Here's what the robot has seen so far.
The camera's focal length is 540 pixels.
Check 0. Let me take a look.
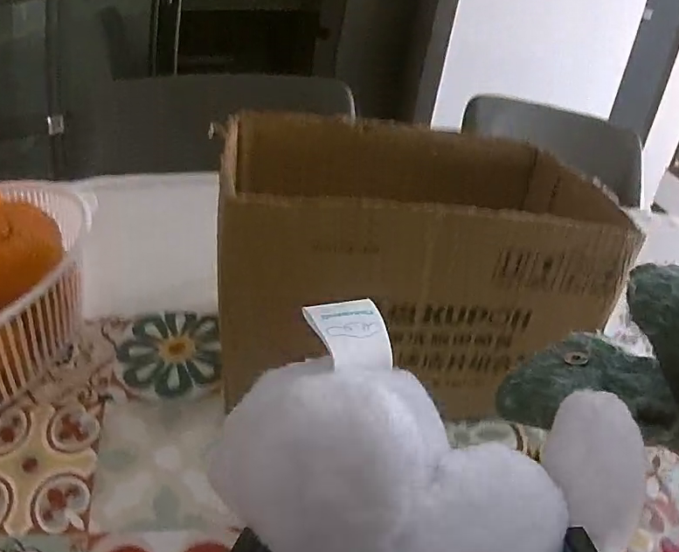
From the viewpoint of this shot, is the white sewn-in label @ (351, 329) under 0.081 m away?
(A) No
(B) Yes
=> A
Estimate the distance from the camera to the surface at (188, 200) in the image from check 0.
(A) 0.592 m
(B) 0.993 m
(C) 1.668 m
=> A
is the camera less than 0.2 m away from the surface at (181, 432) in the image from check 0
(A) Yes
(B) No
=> B
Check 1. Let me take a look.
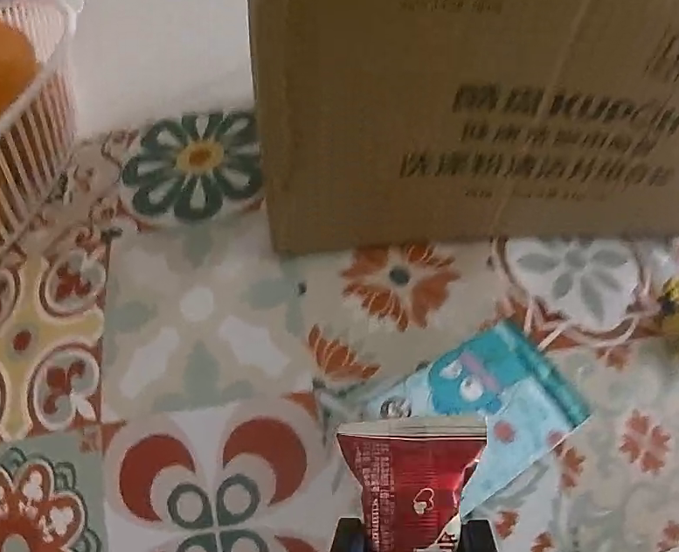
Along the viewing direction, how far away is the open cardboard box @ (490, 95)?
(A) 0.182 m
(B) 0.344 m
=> A
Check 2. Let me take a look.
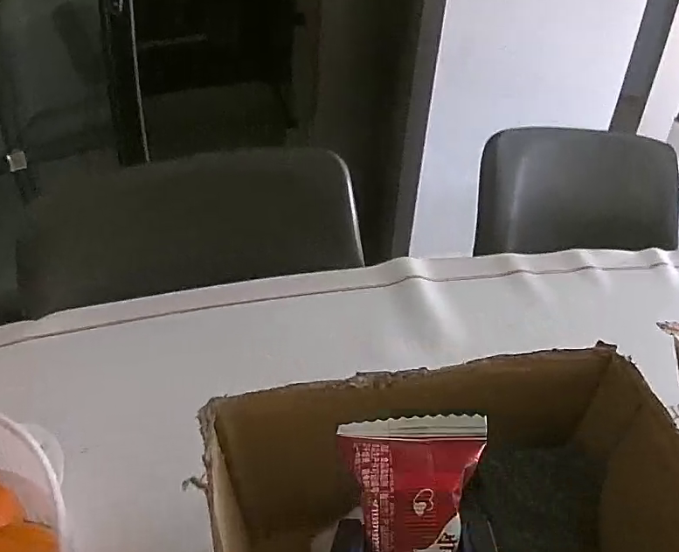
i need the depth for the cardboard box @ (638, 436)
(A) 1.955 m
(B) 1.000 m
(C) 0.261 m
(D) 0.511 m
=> C
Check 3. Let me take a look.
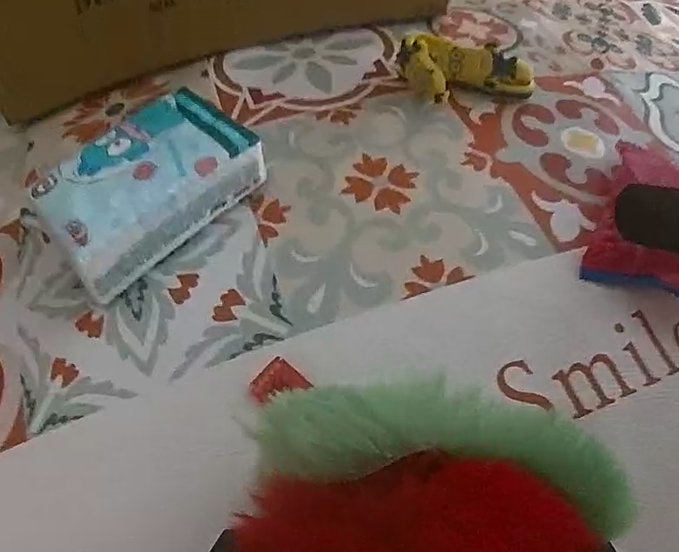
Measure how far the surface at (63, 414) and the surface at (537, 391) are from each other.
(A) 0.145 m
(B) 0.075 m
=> A
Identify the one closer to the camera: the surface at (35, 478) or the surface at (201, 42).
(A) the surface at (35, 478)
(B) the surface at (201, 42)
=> A
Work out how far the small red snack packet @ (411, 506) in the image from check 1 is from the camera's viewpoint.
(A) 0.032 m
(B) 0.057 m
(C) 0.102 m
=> C
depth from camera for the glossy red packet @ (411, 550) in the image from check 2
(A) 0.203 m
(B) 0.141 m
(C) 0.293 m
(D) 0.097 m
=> D
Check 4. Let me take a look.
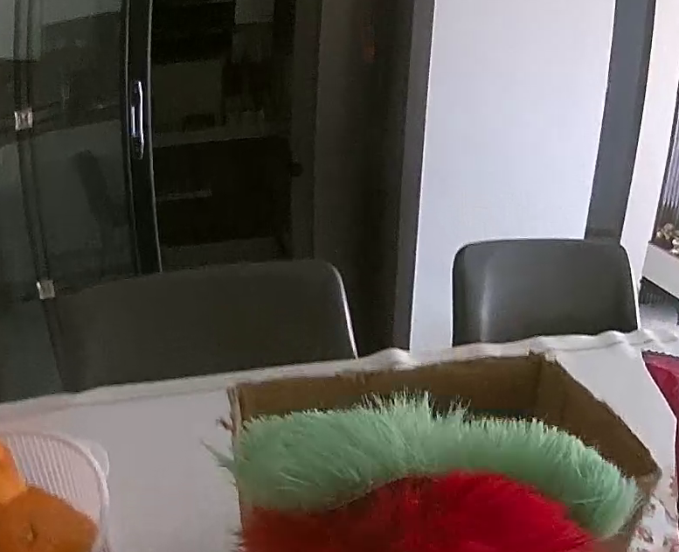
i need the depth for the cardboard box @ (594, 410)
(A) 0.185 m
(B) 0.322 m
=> B
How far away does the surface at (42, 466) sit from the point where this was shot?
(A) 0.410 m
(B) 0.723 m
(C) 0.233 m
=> A
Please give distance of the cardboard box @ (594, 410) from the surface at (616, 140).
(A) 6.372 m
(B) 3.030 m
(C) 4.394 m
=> B
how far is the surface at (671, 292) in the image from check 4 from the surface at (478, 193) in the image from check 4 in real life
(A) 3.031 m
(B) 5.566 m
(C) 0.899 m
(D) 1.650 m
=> D
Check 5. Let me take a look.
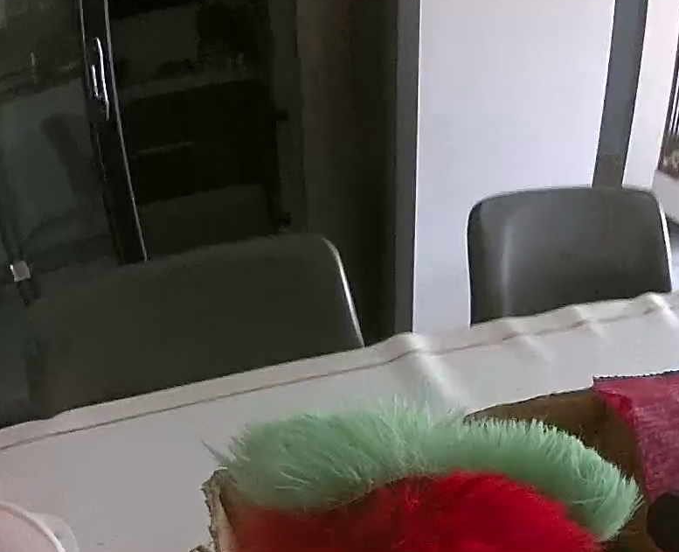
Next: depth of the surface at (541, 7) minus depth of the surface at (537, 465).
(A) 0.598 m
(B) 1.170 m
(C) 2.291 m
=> B
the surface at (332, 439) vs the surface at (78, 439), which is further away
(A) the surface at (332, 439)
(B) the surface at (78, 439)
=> B
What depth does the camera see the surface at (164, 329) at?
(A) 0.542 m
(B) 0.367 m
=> A
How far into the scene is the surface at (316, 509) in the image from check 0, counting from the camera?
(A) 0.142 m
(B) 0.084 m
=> B
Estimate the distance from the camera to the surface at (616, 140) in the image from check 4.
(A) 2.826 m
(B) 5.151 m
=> A
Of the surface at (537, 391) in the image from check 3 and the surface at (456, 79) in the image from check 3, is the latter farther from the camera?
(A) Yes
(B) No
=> A
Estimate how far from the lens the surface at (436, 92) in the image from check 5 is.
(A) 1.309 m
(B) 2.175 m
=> A
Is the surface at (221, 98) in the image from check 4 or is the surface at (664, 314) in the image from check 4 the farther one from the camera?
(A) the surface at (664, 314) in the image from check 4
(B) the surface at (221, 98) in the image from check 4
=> B
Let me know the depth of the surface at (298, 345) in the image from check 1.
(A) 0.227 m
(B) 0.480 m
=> A
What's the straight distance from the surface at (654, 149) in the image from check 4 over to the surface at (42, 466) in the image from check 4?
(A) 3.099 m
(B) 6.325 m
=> A
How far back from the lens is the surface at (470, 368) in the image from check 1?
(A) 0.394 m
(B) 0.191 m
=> B
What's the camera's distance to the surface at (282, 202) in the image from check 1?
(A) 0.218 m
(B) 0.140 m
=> A
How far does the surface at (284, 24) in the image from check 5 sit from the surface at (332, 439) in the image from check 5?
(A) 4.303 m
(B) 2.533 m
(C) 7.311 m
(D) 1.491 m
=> D
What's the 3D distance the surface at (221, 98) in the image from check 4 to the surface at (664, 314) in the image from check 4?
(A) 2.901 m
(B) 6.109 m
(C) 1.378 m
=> A
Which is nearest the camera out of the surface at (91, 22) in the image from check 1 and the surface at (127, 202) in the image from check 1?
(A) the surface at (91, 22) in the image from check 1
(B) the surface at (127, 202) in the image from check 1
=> B
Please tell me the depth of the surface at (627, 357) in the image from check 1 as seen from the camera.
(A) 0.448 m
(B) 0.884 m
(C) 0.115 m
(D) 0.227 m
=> D
